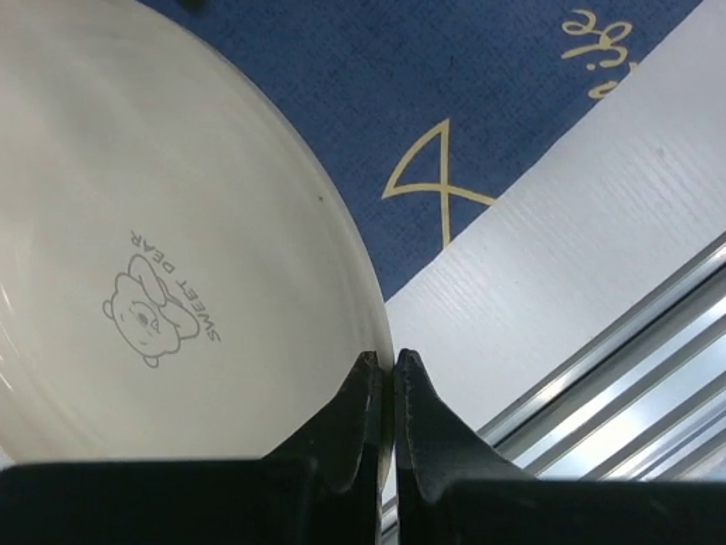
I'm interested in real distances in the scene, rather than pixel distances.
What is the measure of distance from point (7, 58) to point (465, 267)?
0.22 meters

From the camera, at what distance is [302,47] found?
0.27 meters

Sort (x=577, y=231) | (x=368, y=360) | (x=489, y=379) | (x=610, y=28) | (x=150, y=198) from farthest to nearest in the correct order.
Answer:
(x=489, y=379), (x=577, y=231), (x=610, y=28), (x=150, y=198), (x=368, y=360)

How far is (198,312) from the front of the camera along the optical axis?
0.18 metres

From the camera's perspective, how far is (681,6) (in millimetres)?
255

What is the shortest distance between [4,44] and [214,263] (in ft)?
0.26

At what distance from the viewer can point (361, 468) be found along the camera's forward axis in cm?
7.3

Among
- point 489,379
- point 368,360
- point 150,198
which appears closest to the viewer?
point 368,360

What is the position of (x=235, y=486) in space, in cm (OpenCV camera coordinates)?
(-0.8, 1.3, 3.3)

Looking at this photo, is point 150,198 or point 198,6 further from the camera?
point 198,6

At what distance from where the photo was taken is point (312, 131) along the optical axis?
27.7 cm

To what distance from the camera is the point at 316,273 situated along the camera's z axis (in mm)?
155

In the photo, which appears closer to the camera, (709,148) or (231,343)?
(231,343)

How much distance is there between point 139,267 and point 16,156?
0.163 feet

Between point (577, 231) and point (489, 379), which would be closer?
point (577, 231)

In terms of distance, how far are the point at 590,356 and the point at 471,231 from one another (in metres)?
0.10

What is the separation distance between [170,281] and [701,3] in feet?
0.89

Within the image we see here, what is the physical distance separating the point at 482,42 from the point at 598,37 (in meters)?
0.06

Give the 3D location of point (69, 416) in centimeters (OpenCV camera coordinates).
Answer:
(-11.4, 5.6, 21.4)

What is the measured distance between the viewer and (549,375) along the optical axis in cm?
31.4

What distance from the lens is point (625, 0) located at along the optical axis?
0.840ft

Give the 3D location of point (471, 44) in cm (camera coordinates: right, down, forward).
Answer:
(5.2, -11.0, 26.5)

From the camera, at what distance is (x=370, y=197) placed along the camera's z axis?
0.28 meters
